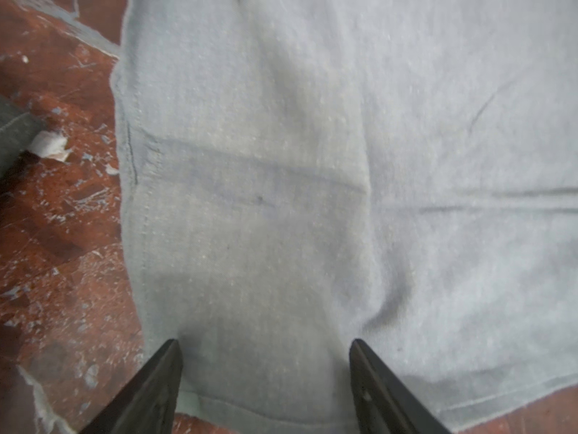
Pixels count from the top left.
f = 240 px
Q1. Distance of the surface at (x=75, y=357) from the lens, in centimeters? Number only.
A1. 9.7

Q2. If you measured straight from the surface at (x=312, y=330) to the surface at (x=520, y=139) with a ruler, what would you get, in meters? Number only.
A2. 0.140

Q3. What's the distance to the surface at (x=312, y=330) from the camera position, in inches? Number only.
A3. 4.3

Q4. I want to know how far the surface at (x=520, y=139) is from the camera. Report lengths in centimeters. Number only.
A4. 13.8

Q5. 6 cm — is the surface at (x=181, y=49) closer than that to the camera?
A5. No

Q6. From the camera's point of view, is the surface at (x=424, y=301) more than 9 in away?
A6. No

